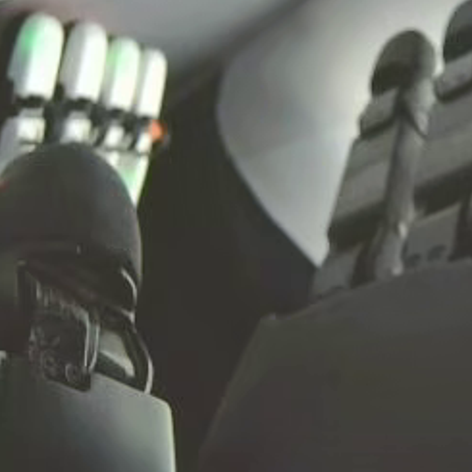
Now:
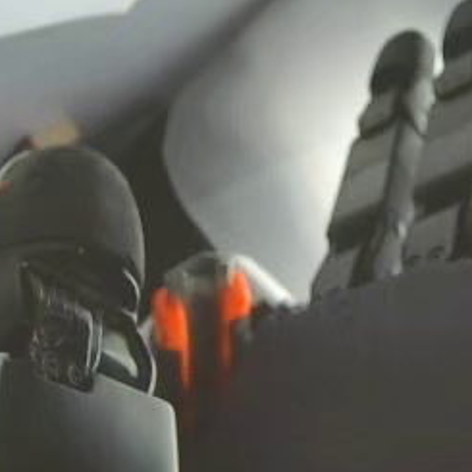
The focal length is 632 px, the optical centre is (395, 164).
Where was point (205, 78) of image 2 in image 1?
[266, 40]
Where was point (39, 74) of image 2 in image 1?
[150, 16]
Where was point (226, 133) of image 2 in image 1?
[282, 96]
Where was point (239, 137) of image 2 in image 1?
[296, 100]
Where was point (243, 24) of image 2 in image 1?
out of view
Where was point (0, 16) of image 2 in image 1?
out of view
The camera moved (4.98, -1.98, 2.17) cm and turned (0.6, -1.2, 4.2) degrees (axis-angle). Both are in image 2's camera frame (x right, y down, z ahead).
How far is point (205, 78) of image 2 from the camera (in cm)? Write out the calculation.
In image 1: (266, 40)
Lens distortion: small
Without the rotation = (266, 40) rotated by (-0.6, 1.2, -4.2) degrees = (272, 57)
Parallax in x = 272 - 205 = 67 px
Pixels from centre = 272 - 395 = -123 px
Depth = (focal length * move right - pixels from centre * move ahead) / parallax = (632 * 4.98 - (-123) * 2.17) / 67 = (3147.36 - (-266.91)) / 67 = 3414.27 / 67 = 51.0 cm
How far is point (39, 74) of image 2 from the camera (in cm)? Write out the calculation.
In image 1: (150, 16)
Lens distortion: small
Without the rotation = (150, 16) rotated by (-0.6, 1.2, -4.2) degrees = (156, 42)
Parallax in x = 156 - 39 = 117 px
Pixels from centre = 156 - 395 = -239 px
Depth = (focal length * move right - pixels from centre * move ahead) / parallax = (632 * 4.98 - (-239) * 2.17) / 117 = (3147.36 - (-518.63)) / 117 = 3665.99 / 117 = 31.3 cm
